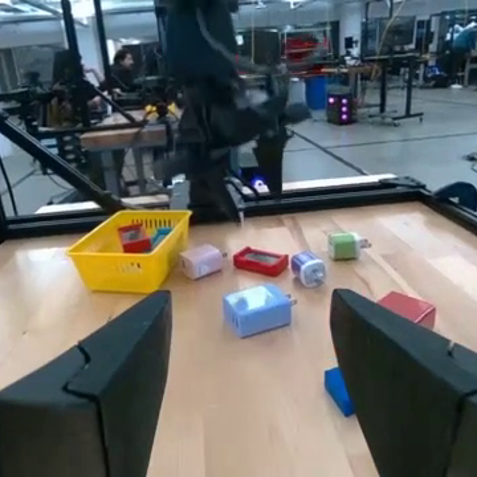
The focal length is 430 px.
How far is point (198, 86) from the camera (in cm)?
43.7
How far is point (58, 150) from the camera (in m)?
1.996
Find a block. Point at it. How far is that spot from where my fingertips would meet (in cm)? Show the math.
Where the fingertips would meet: at (257, 309), depth ≈ 10.9 cm
Block: at (330, 386), depth ≈ 32.6 cm
Ahead = object depth - fingertip depth = 32.6 - 10.9 = 21.7 cm
Right of the fingertips ≈ 7.7 cm
Down from the fingertips ≈ 9.6 cm
Total distance = √(ahead² + right² + down²) = √(21.7² + 7.7² + 9.6²) = 24.9 cm
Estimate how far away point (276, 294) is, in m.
0.428
